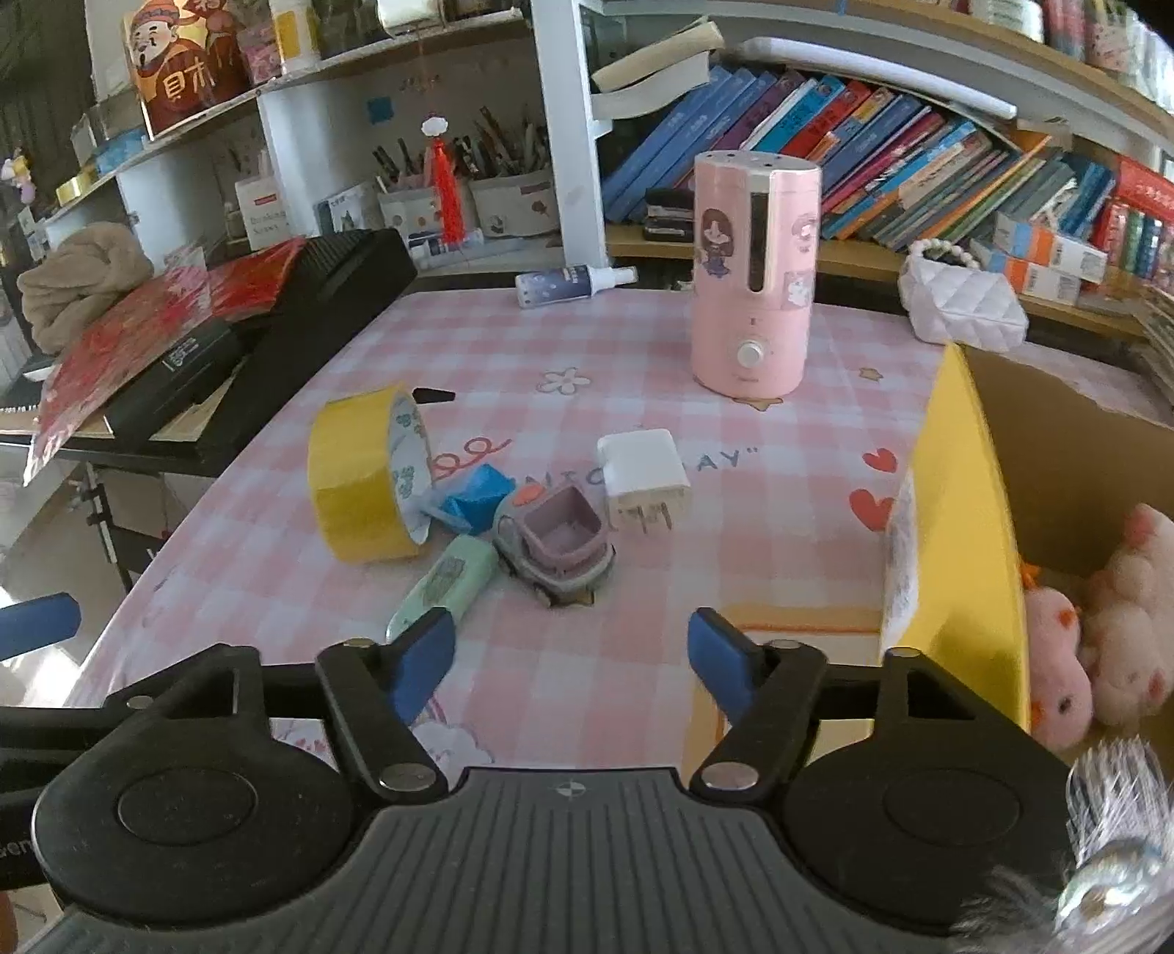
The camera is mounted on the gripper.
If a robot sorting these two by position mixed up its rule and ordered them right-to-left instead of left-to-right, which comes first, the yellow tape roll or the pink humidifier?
the pink humidifier
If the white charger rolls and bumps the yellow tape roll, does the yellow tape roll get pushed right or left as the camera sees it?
left
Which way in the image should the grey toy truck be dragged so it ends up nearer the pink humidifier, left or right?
right
